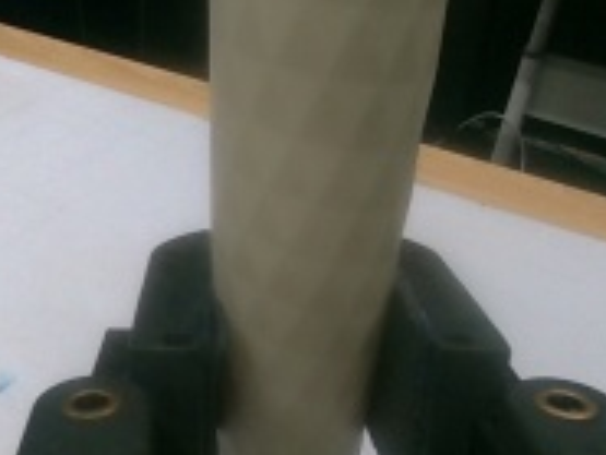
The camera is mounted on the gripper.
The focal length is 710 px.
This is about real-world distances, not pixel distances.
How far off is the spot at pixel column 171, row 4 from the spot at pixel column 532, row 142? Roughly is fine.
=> approx. 3 ft
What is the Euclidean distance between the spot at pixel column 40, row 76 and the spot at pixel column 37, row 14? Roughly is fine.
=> approx. 4 ft
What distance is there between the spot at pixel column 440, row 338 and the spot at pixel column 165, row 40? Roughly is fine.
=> approx. 5 ft
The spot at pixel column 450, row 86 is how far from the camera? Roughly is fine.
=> approx. 6 ft
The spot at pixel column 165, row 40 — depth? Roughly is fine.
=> approx. 5 ft
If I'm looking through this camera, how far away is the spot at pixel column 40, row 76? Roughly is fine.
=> approx. 2 ft
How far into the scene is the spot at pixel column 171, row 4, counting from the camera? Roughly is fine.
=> approx. 5 ft
